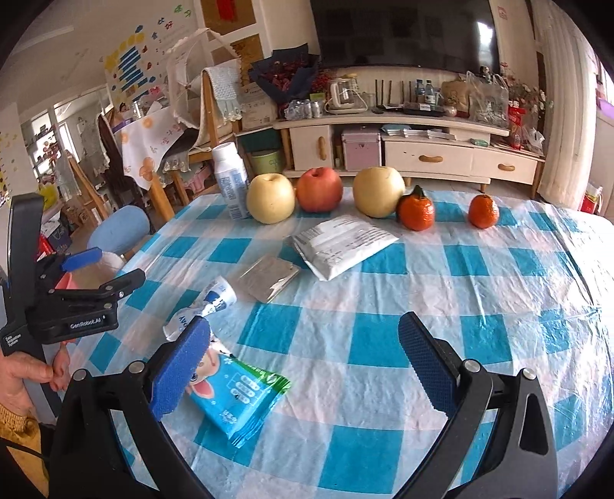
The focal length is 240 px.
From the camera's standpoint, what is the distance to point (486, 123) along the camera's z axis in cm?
91.4

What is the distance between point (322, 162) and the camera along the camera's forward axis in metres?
1.35

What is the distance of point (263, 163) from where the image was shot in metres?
1.50

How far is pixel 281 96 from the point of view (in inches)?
47.20

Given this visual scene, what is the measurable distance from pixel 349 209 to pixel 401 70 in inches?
55.24

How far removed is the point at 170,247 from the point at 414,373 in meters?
0.42

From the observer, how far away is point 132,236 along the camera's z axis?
645 mm

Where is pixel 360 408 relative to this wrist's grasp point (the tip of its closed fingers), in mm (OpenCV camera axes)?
(45, 90, 24)

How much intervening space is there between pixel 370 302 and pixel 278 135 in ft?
4.58

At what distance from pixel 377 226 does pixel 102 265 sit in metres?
0.57

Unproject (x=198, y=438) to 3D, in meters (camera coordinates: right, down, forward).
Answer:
(-0.092, 0.164, 0.142)

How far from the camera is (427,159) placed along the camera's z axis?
112.9cm

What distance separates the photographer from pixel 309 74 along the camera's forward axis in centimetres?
111.5

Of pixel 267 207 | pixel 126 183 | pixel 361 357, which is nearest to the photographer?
pixel 361 357

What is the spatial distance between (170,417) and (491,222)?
466 millimetres

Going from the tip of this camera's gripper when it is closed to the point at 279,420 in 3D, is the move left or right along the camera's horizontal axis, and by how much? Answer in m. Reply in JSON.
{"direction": "left", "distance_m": 0.021}

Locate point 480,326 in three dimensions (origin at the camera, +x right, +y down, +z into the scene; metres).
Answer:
(0.178, 0.076, 0.178)

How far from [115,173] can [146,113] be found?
0.45 m

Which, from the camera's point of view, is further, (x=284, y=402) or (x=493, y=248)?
(x=493, y=248)

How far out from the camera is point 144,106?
3.320ft

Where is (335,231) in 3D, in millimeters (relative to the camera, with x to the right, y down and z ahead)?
(40, -25, 294)

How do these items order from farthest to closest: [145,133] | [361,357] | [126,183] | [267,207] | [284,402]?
[126,183] > [145,133] > [267,207] > [361,357] > [284,402]

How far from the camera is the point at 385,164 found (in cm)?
124.6

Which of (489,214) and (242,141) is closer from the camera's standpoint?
(489,214)

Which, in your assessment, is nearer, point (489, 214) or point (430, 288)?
point (430, 288)

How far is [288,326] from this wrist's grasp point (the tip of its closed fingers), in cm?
10.8

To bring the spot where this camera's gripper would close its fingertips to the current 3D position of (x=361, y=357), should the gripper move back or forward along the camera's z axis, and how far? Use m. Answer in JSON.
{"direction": "forward", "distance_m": 0.060}
